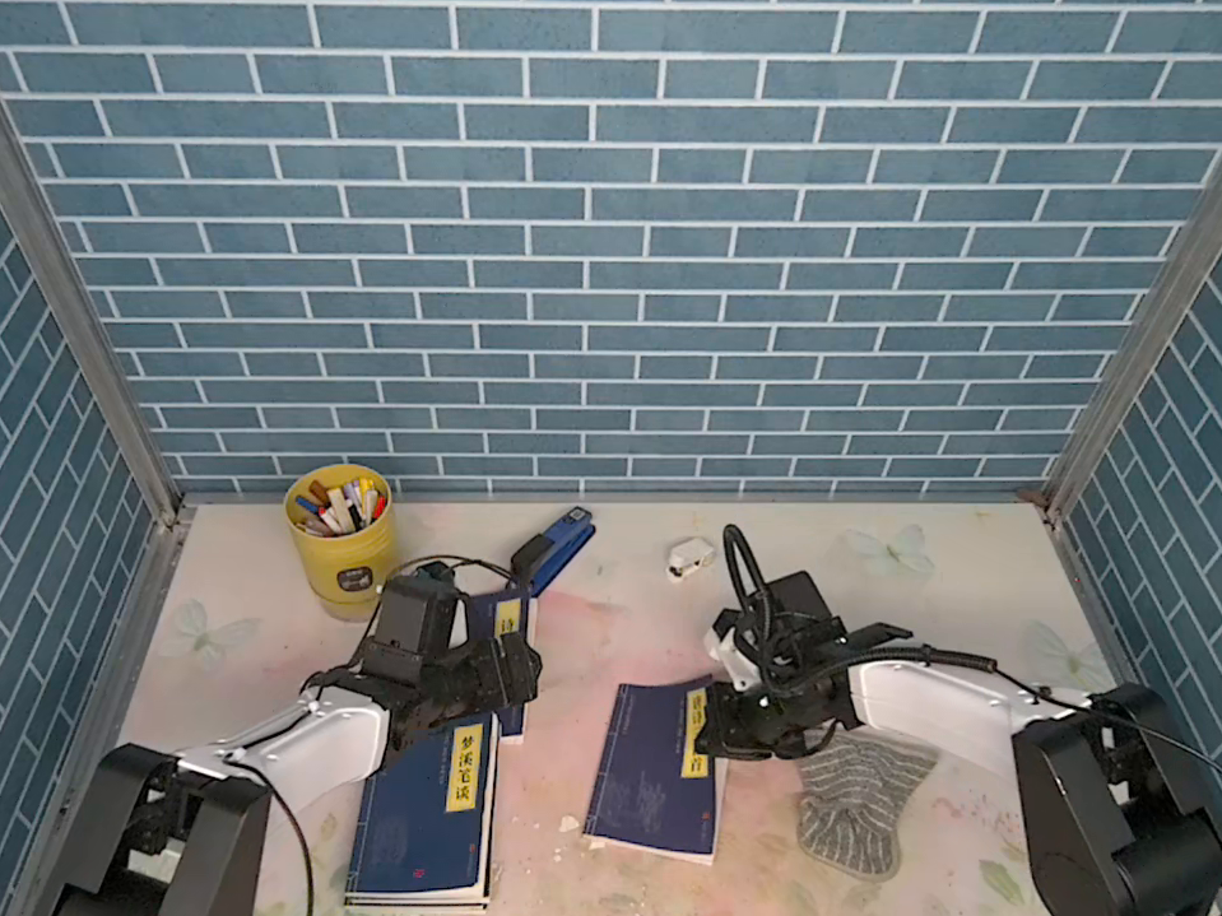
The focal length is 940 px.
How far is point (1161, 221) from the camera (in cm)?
97.9
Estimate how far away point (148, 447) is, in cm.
117.2
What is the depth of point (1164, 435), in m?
1.068
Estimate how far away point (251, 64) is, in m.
0.852
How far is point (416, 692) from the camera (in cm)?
72.6
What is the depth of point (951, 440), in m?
1.210
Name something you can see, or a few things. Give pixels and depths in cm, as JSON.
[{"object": "blue black stapler", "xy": [540, 558], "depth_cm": 111.9}]
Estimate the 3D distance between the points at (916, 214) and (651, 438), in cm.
39.4
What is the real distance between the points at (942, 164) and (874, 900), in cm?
72.1
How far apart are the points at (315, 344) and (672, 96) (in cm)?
48.0
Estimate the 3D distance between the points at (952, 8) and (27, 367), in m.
0.947
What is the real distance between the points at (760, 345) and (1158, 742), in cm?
67.7
